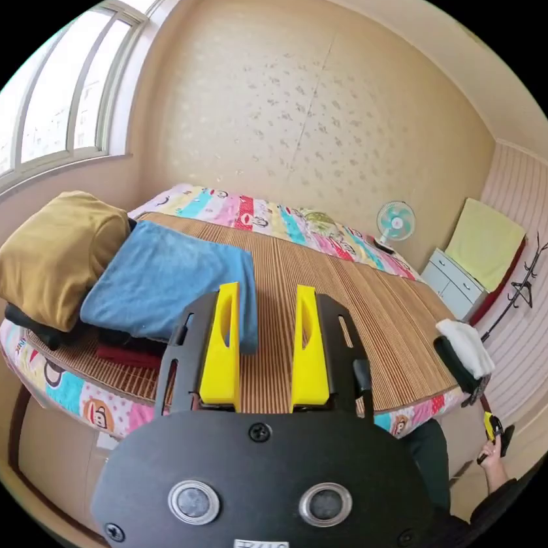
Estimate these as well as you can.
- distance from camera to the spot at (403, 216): 1.42m.
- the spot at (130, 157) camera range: 1.12m.
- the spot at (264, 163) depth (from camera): 1.44m.
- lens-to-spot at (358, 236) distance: 1.67m.
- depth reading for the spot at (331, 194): 1.62m.
